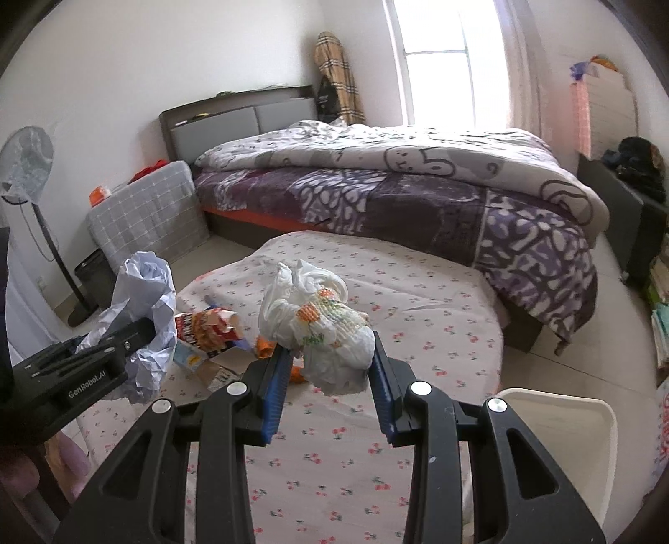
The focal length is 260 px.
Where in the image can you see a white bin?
(556, 435)

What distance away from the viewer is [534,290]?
0.37 meters

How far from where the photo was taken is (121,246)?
103.0 centimetres

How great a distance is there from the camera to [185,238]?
1327 millimetres

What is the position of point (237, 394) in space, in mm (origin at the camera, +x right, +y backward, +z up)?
(-29, -72, -37)

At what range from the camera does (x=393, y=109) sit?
2221 mm

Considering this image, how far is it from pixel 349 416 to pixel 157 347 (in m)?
0.21

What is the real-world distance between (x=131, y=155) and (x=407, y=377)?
1.99m

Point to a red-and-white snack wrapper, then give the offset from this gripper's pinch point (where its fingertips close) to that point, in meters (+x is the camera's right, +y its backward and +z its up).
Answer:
(205, 329), offset (-0.149, -0.150, -0.025)

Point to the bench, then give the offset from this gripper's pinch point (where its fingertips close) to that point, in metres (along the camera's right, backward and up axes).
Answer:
(335, 469), offset (0.005, -0.083, -0.161)

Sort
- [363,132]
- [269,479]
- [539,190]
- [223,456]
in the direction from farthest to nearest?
[363,132] > [539,190] > [269,479] > [223,456]

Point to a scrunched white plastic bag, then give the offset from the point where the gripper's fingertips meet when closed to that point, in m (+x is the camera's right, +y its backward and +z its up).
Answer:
(322, 331), offset (-0.004, 0.032, 0.016)

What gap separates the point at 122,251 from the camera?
1.04 metres

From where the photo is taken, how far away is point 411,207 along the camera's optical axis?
51.7 centimetres

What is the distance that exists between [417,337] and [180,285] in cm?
112.9

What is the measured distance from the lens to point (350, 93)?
223.8cm

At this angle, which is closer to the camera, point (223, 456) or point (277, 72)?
point (223, 456)

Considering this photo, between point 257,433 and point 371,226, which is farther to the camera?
point 371,226

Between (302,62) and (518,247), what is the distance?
8.790 ft

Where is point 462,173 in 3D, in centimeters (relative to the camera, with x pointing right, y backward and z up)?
(32.3, -53.0, 25.3)

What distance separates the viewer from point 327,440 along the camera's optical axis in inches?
9.48

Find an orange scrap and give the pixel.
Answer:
(264,345)
